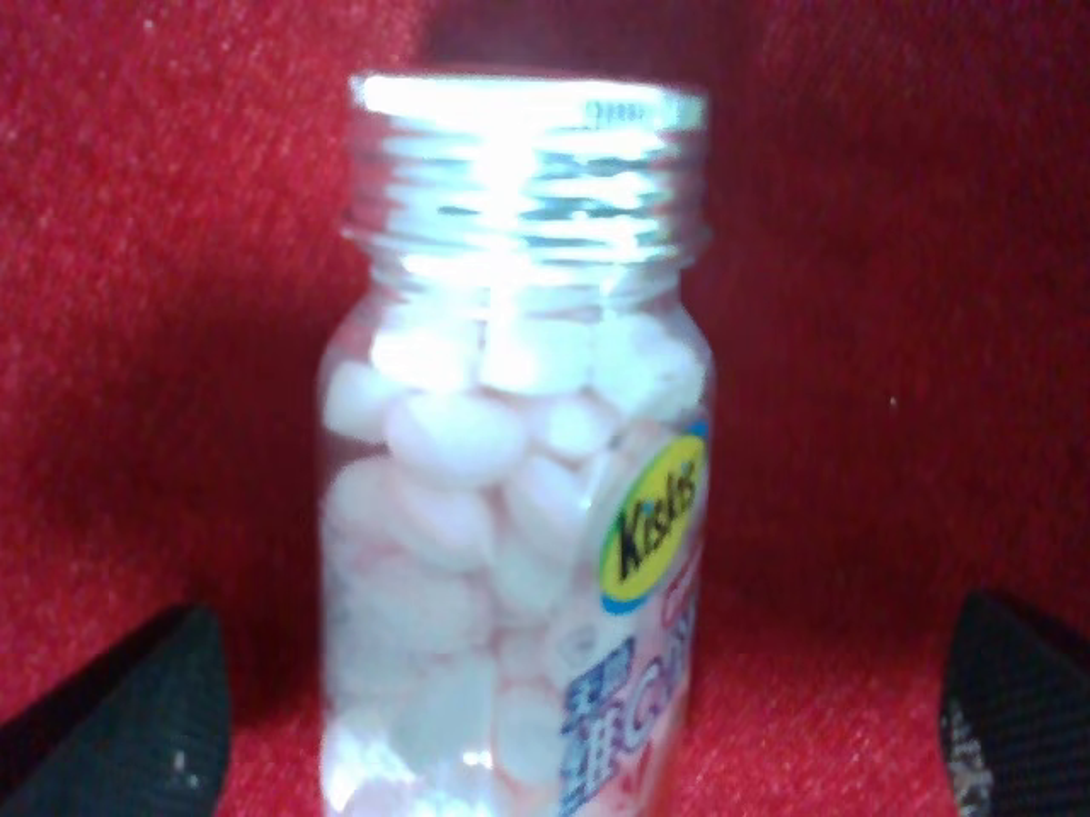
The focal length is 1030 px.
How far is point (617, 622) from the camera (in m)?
0.09
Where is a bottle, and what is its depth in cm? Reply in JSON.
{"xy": [516, 378], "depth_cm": 8.5}
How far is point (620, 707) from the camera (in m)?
0.09
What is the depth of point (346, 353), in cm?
9.6
